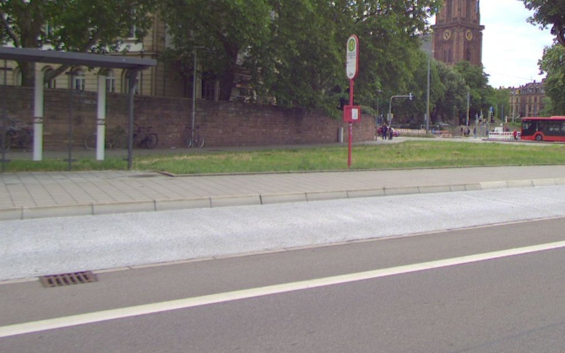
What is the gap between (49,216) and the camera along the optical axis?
915 cm

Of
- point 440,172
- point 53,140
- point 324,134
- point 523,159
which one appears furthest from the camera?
point 324,134

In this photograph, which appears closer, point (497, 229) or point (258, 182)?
point (497, 229)

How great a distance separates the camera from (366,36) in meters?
40.7

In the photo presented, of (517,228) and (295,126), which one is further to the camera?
(295,126)

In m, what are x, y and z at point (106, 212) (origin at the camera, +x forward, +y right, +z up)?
(9.55, -2.83, -0.56)

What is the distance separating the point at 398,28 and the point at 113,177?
27.8 meters

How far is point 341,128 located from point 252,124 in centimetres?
1202

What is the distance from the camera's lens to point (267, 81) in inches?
1205

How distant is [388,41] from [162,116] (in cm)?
1689

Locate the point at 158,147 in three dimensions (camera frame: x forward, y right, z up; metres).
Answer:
(25.96, -5.52, 1.27)

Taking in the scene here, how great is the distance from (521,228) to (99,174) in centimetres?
907

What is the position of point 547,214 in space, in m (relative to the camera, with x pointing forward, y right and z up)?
(10.48, 5.04, -0.70)

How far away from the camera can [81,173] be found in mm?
13404

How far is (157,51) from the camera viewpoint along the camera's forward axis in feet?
139

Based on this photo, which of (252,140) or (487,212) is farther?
(252,140)

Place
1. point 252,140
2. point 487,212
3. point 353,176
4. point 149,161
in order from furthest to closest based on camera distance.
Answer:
point 252,140, point 149,161, point 353,176, point 487,212

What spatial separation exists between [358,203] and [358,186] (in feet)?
3.75

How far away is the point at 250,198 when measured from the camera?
35.4 feet

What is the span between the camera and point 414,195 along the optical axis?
12.1m

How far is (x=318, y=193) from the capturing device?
11.5 metres

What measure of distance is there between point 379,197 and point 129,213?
5.10m

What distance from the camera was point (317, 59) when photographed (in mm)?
31850
